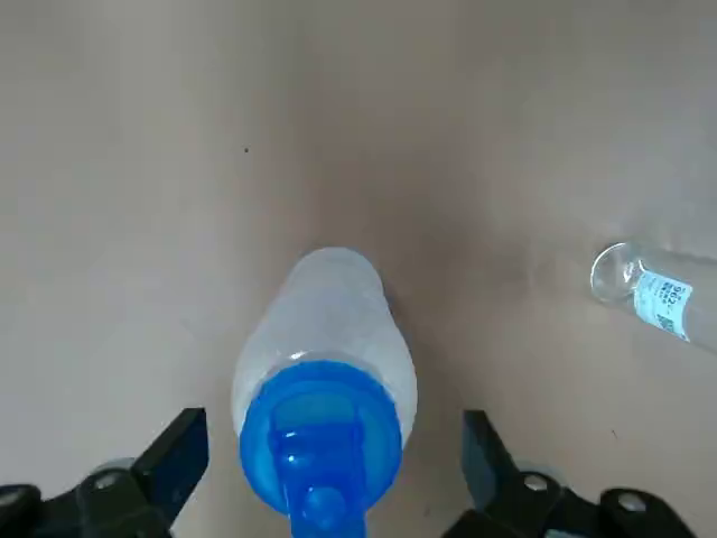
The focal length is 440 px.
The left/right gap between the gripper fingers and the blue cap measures 3 mm left.
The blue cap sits 125 mm from the camera.
